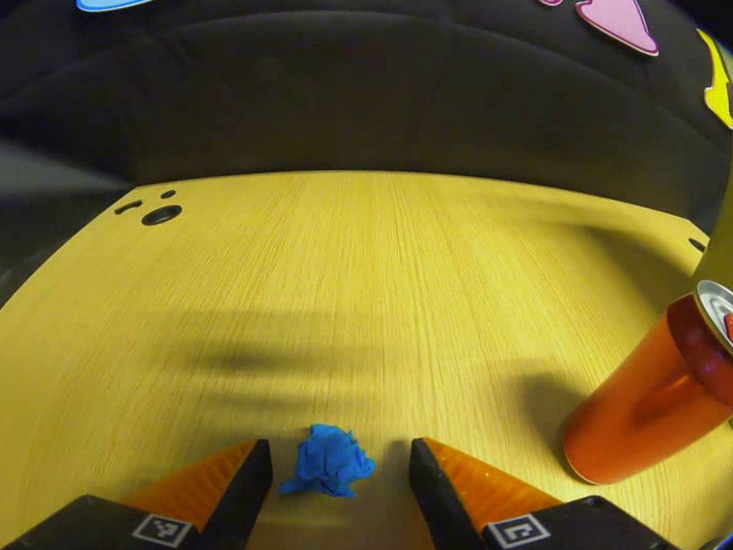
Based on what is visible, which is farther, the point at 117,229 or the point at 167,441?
the point at 117,229

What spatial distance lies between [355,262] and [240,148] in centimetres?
24.9

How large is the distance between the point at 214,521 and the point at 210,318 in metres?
0.15

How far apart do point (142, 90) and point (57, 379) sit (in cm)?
36.5

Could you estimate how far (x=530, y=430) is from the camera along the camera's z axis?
136mm

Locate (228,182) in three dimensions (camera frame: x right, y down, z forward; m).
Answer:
(-0.177, -0.143, 0.395)

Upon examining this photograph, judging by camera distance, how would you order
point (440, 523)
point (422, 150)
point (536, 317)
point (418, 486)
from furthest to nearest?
point (422, 150)
point (536, 317)
point (418, 486)
point (440, 523)

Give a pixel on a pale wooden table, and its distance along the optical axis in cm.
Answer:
[336, 278], 23.3 cm

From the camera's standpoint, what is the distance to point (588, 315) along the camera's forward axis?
0.22m

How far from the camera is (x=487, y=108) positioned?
328 mm

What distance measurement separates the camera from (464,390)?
0.16 m

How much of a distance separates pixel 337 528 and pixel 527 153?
472 mm

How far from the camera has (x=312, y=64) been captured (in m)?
0.28

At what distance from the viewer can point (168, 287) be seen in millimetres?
216

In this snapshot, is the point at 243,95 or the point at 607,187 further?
the point at 607,187

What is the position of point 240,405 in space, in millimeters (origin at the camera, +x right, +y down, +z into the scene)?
(-61, 71, 142)

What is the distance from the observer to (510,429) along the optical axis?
0.449ft

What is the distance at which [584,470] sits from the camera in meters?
0.11
